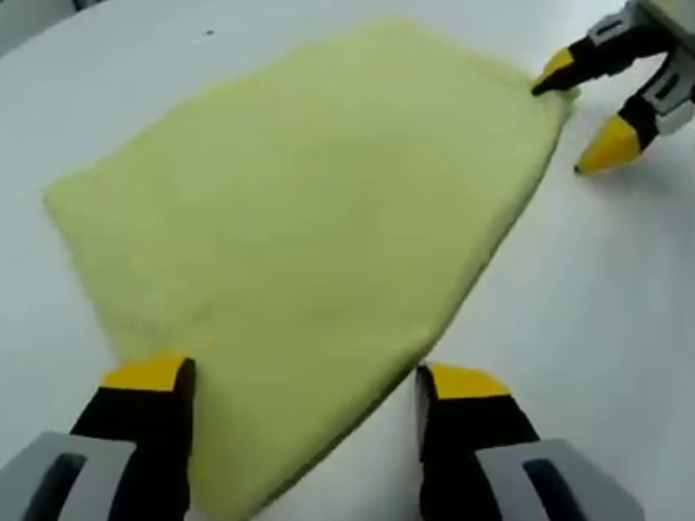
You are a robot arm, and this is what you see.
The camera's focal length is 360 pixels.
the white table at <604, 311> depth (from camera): 14.2 cm
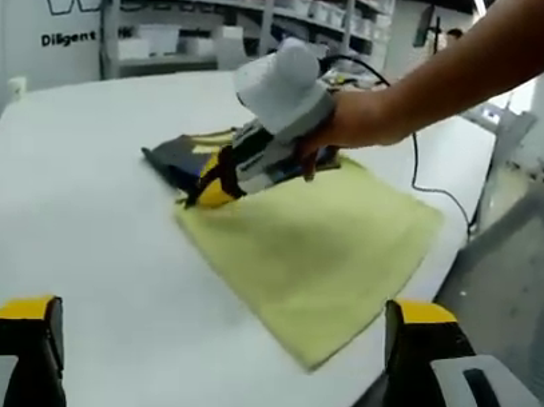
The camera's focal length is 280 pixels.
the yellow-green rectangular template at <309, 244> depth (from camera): 32.1 cm
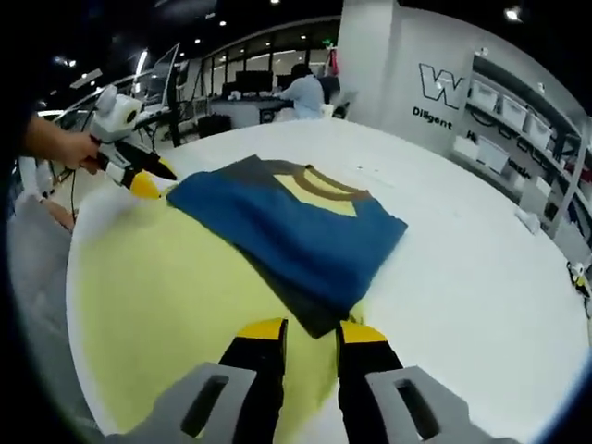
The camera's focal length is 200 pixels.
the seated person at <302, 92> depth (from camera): 166.4 cm
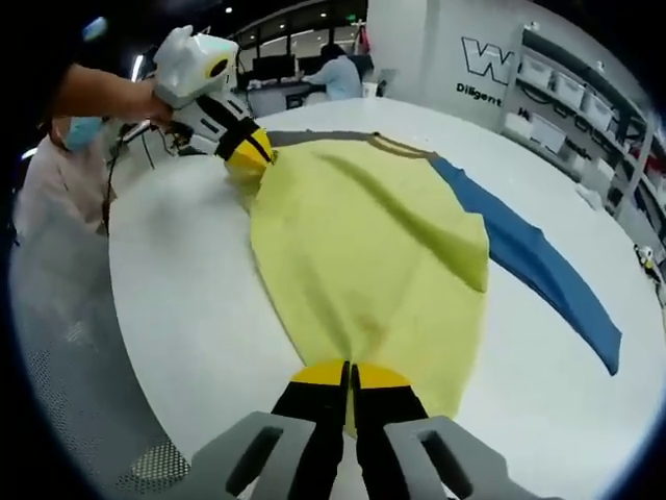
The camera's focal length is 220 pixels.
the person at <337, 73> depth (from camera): 147.5 cm
